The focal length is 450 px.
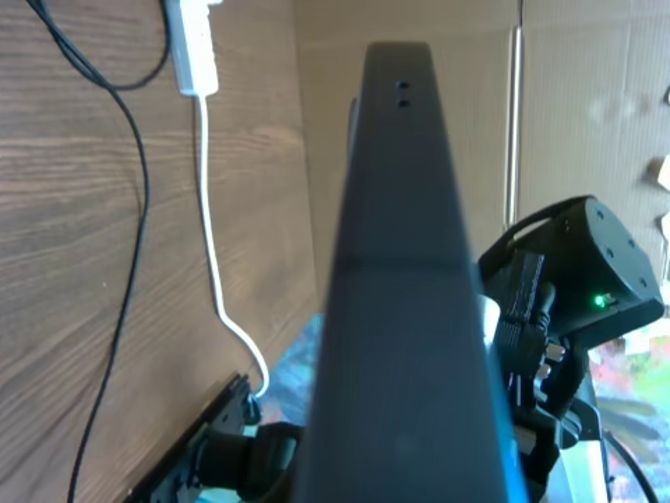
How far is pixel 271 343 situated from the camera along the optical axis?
836 mm

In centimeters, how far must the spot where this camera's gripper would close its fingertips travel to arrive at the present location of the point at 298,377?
106.4

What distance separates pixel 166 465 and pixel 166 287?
0.204 m

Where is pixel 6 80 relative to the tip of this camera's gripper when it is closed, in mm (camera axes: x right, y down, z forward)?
(-258, -166, 267)

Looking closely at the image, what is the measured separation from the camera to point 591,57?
82.4 cm

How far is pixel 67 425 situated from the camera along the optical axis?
1.366ft

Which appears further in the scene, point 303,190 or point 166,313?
point 303,190

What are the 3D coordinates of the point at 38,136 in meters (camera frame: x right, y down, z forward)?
(-0.246, -0.096, 0.388)

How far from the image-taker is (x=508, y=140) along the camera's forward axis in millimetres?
900

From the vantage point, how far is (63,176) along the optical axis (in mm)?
412

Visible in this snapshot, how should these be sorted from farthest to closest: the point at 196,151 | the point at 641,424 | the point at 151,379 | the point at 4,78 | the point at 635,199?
the point at 641,424 > the point at 635,199 > the point at 196,151 > the point at 151,379 > the point at 4,78

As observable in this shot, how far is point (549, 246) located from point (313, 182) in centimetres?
82.8

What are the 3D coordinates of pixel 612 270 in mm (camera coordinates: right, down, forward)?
(128, 9, 202)

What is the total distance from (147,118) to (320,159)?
52.2cm

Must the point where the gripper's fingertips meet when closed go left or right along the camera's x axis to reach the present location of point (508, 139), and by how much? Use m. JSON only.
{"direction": "right", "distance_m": 0.348}

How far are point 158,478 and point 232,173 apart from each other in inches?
16.38

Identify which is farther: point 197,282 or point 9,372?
point 197,282

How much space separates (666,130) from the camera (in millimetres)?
819

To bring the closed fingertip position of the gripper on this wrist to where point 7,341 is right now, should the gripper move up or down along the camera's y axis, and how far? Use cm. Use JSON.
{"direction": "down", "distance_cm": 3.6}

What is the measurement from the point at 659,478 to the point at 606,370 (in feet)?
0.996

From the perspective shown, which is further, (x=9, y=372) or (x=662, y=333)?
(x=662, y=333)

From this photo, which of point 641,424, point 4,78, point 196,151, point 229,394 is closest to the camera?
point 4,78

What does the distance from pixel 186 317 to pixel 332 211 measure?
51.1cm

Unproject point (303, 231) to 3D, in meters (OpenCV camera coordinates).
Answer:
(-0.067, -0.044, 0.994)

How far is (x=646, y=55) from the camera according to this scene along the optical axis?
798 mm

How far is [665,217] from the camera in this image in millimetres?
856

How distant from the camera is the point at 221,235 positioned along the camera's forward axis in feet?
2.191
